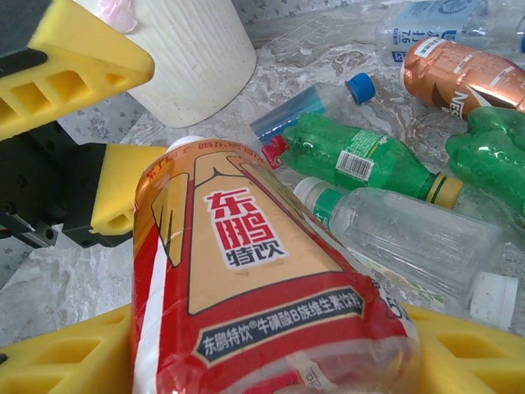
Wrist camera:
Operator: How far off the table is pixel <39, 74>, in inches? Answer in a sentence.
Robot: Its height is 9.9 in.
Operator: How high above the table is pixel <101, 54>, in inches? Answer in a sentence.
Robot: Its height is 9.6 in.
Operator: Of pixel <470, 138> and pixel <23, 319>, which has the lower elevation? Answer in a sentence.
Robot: Pixel <23, 319> is lower.
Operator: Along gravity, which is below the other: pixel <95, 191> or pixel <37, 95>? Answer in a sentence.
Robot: Pixel <95, 191> is lower.
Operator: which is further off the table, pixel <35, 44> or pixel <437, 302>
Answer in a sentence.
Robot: Pixel <35, 44> is higher.
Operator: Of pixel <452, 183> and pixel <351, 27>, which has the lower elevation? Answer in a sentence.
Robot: It's pixel <351, 27>.
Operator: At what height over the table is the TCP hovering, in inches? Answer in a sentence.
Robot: The drop is 7.2 in.
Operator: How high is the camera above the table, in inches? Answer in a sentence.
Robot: It's 10.6 in up.
